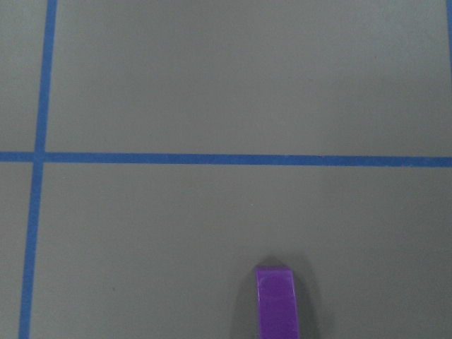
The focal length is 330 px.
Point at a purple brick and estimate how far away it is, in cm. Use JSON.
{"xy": [277, 300], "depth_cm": 27.0}
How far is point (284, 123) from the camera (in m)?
0.318
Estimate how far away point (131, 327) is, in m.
0.298
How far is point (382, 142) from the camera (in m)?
0.316
